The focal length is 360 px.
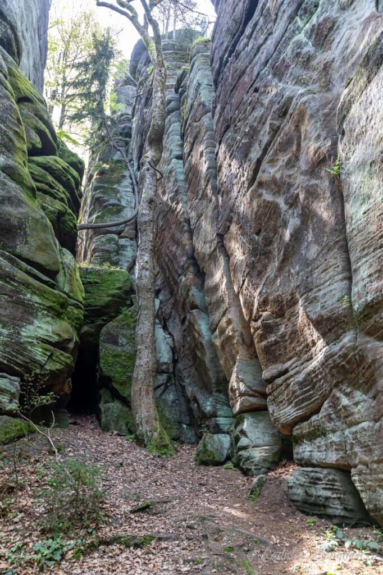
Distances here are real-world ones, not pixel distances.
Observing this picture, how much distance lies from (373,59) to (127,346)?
10.6m

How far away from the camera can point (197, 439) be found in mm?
11383

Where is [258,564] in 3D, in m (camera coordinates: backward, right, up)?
(-4.80, 0.89, -3.70)

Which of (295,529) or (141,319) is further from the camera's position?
(141,319)

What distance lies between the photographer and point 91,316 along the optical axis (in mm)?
13758

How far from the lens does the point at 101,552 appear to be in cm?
481

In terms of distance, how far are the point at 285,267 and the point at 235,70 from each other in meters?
8.52

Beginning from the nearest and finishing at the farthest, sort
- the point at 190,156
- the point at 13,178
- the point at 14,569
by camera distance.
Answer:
the point at 14,569, the point at 13,178, the point at 190,156

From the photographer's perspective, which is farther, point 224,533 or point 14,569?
point 224,533

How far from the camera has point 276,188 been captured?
869 centimetres

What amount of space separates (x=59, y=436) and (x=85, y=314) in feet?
20.1

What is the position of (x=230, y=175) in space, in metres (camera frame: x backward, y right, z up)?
(-11.25, 1.22, 3.51)

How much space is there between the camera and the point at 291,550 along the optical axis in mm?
5078

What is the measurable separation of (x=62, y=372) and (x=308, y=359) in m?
5.98

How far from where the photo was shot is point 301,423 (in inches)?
280

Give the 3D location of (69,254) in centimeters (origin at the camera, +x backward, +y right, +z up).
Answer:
(-1220, -416, 112)

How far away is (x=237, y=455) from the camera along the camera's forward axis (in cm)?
870

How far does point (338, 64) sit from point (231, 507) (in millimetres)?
8995

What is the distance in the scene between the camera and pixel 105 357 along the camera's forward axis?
12430 millimetres

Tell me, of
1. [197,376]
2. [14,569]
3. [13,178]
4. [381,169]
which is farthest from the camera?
[197,376]

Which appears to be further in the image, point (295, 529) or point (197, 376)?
point (197, 376)

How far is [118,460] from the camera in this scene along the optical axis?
802 centimetres

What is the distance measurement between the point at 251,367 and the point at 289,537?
14.9 feet
